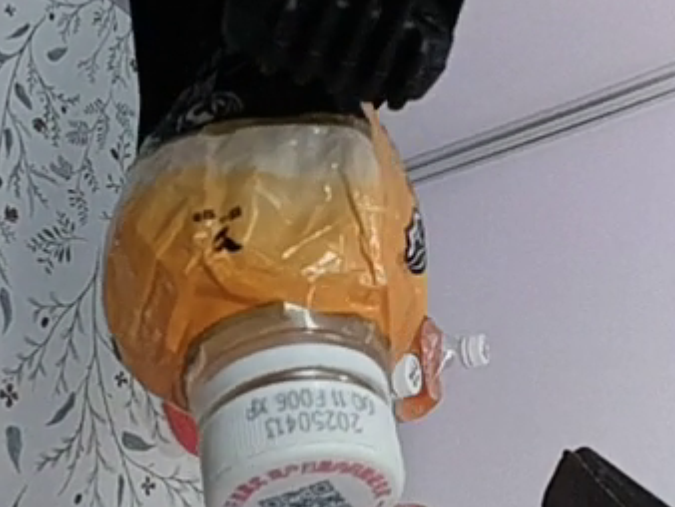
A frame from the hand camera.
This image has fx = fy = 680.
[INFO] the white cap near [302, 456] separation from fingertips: 2.2cm
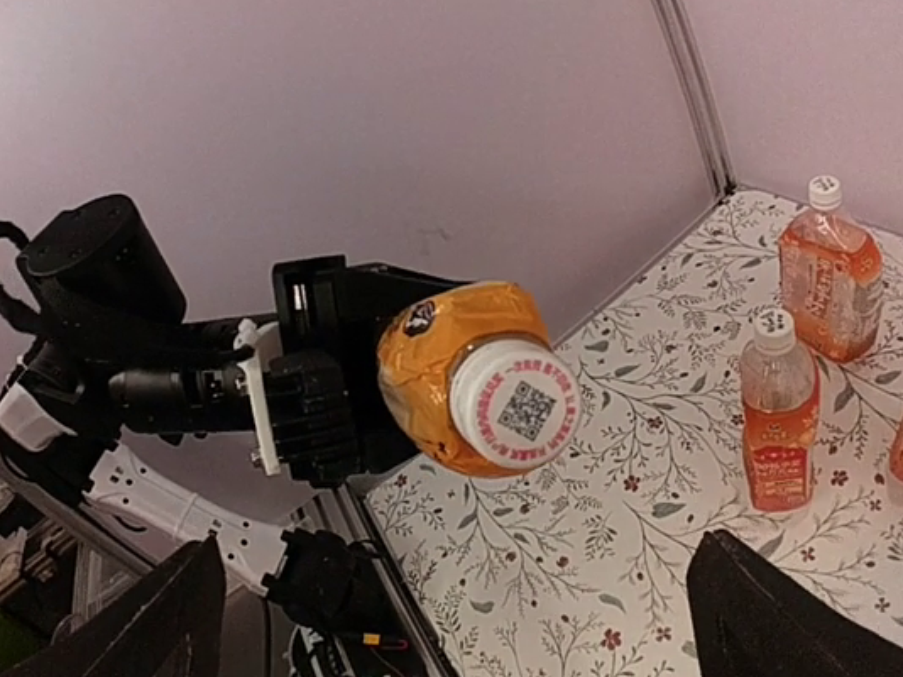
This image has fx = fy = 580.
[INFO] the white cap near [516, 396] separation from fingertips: 4.6cm
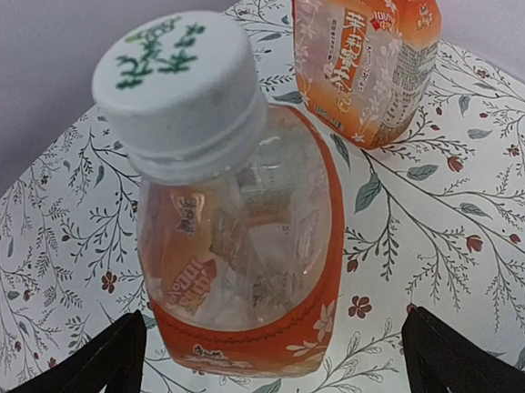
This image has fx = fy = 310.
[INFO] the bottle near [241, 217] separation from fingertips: 5.0cm
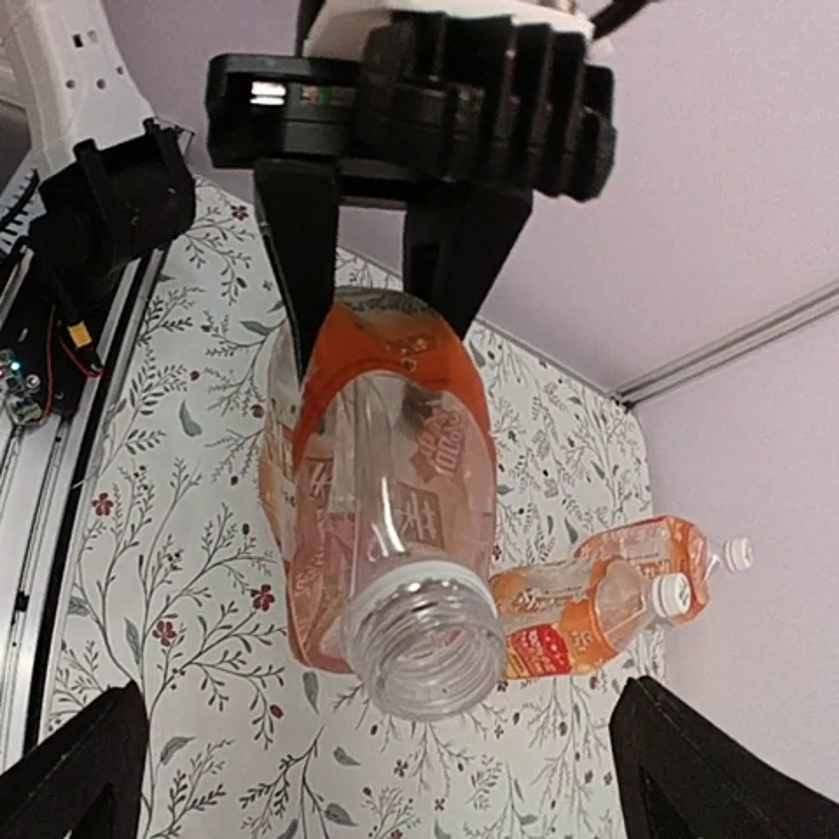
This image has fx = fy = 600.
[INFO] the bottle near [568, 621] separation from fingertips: 34.0cm
